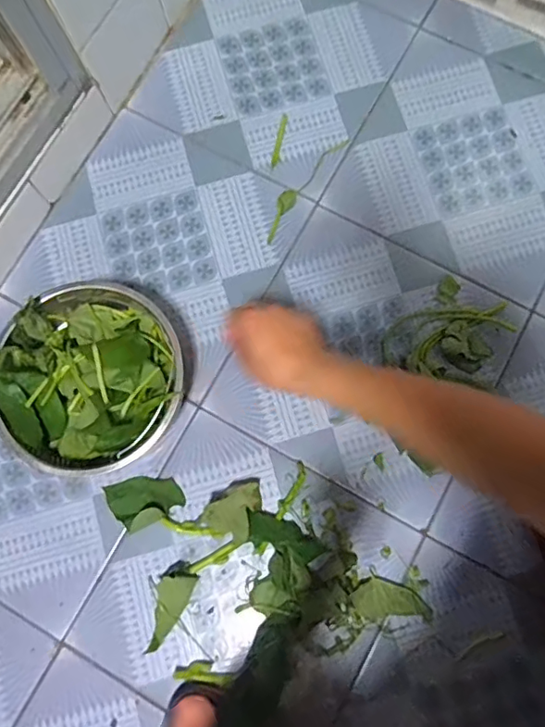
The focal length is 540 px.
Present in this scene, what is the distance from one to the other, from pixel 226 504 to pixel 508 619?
337 millimetres

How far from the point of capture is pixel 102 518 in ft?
2.092

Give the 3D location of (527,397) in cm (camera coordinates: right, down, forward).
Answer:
(30.7, 4.1, 64.3)

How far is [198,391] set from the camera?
26.05 inches

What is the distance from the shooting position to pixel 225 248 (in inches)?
27.18

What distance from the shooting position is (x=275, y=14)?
75.0 centimetres

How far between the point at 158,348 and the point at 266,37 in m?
0.461

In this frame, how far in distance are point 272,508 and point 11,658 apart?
1.091 feet

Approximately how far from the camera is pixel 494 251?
0.672m

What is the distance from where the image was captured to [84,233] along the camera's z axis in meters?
0.703

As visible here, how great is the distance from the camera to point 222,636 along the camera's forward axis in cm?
61.2

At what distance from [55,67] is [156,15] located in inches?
7.16

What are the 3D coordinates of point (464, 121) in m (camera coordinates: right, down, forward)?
(0.254, -0.320, 0.708)

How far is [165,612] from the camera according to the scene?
606 mm

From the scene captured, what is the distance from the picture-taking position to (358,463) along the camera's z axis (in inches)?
24.95

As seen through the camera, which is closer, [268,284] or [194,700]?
[194,700]

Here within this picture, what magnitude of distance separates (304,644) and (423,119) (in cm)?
66.1

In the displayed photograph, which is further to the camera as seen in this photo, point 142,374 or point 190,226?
point 190,226

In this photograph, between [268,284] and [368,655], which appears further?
[268,284]

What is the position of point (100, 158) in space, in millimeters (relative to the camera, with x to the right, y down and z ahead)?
(-227, -271, 717)

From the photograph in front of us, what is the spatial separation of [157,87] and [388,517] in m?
0.633
